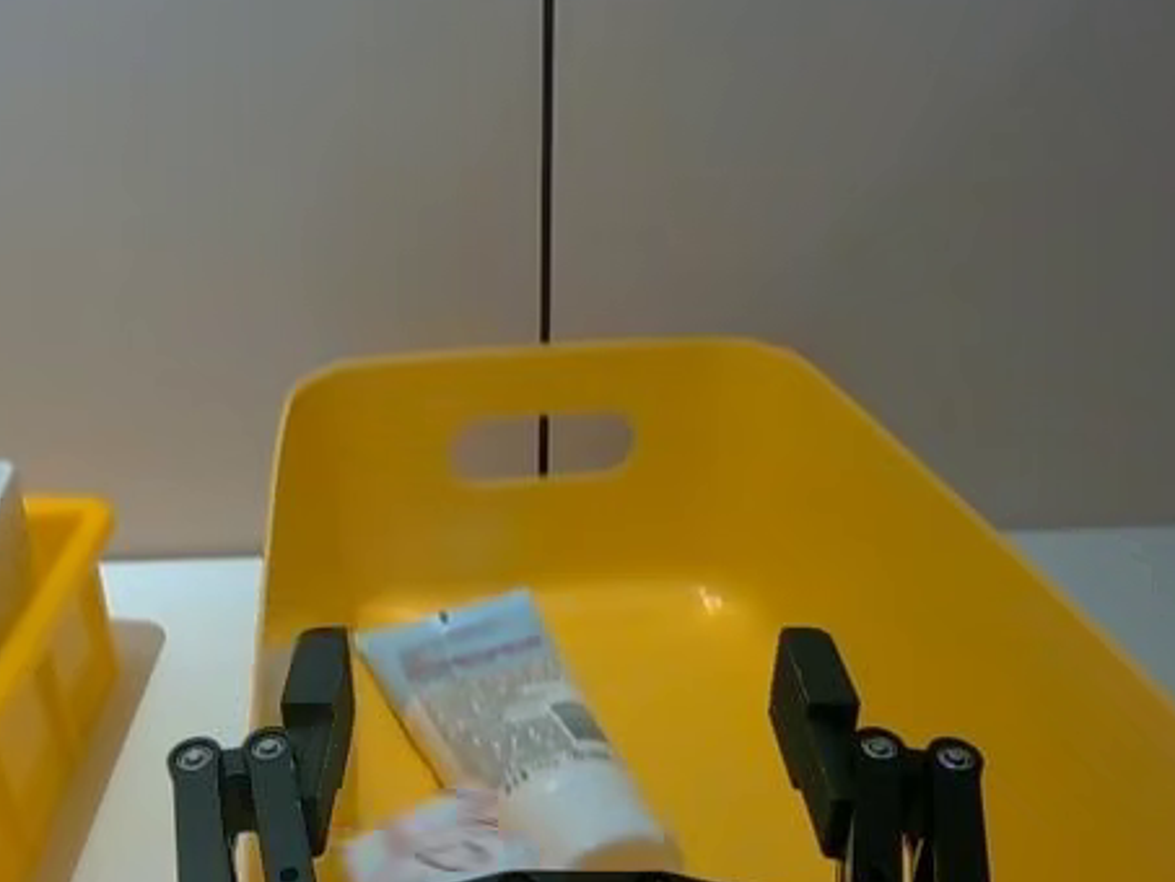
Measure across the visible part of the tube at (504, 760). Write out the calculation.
Physical size: about 5.3 cm
Edge pixels: (459, 787), (589, 711)
Size in the image = sqrt((589 - 459)^2 + (787 - 711)^2) = 151 px
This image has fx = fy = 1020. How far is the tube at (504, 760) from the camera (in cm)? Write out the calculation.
Depth = focal length * physical size / size in the image = 1020 * 5.3 / 151 = 35.8 cm
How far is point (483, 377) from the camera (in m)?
0.411
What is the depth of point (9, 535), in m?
0.345
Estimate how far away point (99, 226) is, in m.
0.416
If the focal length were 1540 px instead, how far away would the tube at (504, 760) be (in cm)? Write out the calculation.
Depth = focal length * physical size / size in the image = 1540 * 5.3 / 151 = 54.1 cm
